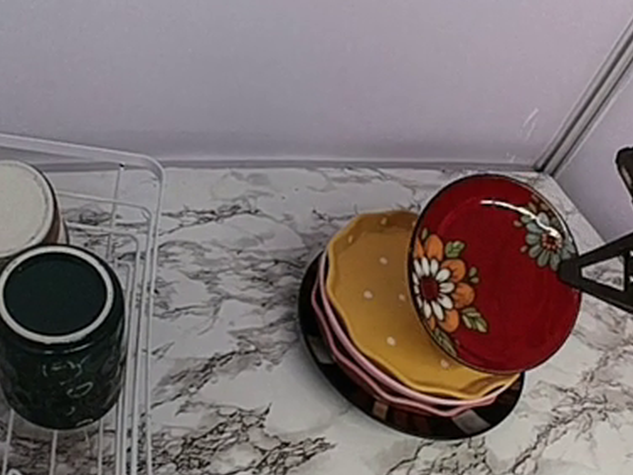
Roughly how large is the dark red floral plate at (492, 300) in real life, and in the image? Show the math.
Actual size ≈ 15.4 cm
Edges: (494, 176), (494, 373)
Size in pixels = 373 - 176 = 197 px
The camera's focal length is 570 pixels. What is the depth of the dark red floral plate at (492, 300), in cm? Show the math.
Depth = focal length * actual size / size in pixels = 570 * 15.4 / 197 = 44.6 cm
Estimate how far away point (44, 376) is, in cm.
26.8
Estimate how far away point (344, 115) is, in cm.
65.6
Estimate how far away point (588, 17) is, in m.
0.714
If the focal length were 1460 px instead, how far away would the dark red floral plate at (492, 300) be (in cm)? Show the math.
Depth = focal length * actual size / size in pixels = 1460 * 15.4 / 197 = 114.1 cm
